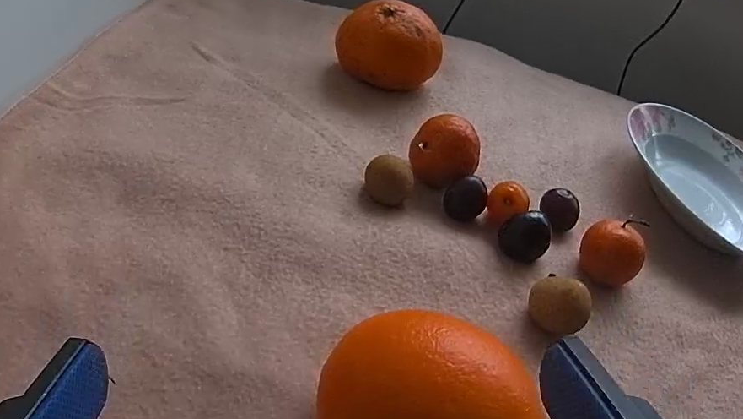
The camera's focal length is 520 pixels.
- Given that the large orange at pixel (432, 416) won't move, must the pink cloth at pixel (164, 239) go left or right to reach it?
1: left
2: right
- 2
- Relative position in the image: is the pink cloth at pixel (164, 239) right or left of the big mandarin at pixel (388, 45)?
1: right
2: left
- 2
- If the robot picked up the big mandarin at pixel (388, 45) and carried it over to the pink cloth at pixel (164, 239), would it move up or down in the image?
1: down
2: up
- 1
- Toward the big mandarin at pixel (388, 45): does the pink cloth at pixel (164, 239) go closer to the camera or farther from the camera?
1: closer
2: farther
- 2
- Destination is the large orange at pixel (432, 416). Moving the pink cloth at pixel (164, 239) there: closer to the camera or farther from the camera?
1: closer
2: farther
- 1
